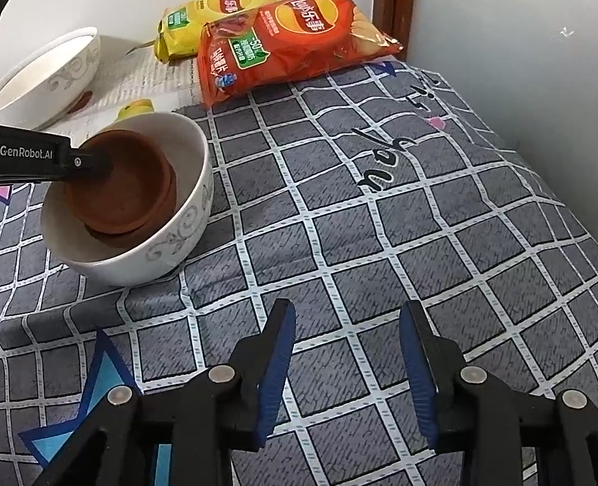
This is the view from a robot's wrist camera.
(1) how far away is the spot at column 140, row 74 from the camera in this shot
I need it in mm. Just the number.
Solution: 375
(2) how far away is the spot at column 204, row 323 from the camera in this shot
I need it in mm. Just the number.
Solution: 196
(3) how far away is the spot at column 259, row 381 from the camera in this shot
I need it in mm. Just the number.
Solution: 79
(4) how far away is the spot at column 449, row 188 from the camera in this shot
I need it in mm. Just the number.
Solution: 225
